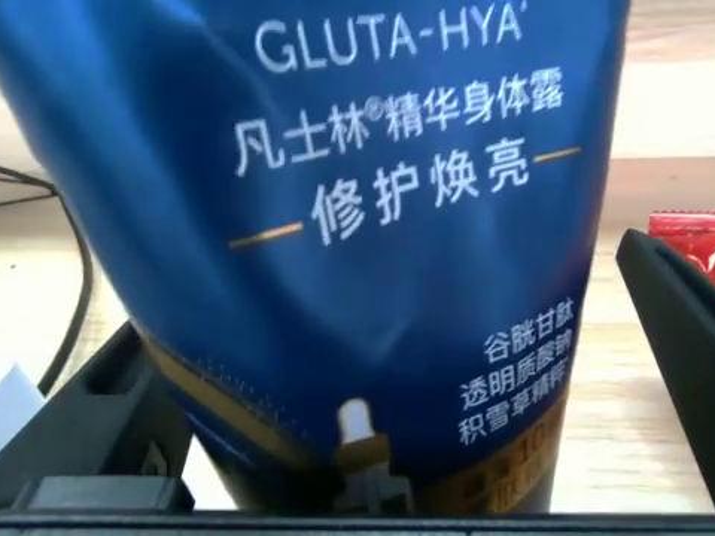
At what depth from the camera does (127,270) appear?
58mm

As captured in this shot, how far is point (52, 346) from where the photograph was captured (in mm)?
254

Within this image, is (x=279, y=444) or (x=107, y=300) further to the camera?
(x=107, y=300)

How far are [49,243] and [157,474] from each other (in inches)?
13.12

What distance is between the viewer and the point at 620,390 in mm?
184

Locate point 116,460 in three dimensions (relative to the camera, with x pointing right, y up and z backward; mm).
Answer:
(-33, -27, -71)

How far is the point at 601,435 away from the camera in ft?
0.552

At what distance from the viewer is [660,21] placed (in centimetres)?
31.7

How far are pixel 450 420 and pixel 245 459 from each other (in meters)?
0.029

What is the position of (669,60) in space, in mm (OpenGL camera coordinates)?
(222, 148, -330)

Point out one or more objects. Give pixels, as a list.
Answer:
- blue tube [368, 224]

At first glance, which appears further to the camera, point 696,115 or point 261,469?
point 696,115

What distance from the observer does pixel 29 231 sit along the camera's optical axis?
378 millimetres

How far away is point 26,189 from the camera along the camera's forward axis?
0.448 m

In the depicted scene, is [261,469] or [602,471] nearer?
[261,469]

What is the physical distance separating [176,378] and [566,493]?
0.139m

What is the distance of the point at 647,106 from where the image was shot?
0.350 metres
